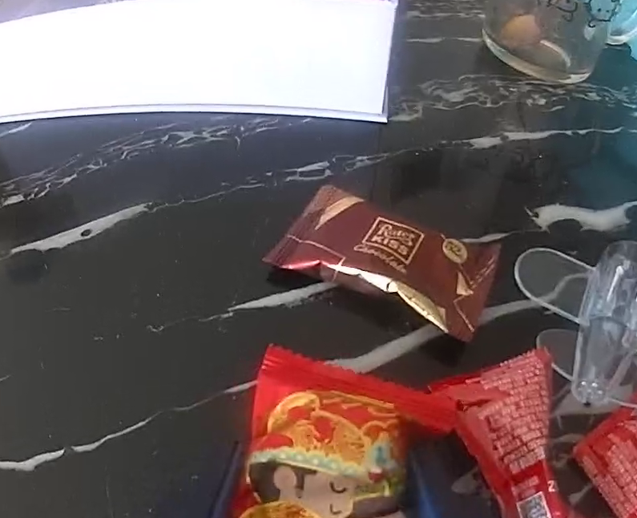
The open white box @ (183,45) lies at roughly 19 centimeters from the camera.
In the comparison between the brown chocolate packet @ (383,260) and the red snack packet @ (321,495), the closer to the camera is the red snack packet.
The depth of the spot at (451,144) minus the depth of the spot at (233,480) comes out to 11 centimeters.
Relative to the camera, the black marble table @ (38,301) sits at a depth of 15 centimeters.
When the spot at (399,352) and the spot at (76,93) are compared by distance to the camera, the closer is the spot at (399,352).
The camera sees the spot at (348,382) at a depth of 11 centimeters.
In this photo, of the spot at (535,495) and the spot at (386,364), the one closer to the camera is the spot at (535,495).
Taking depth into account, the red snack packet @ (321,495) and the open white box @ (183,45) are 18 centimeters apart.
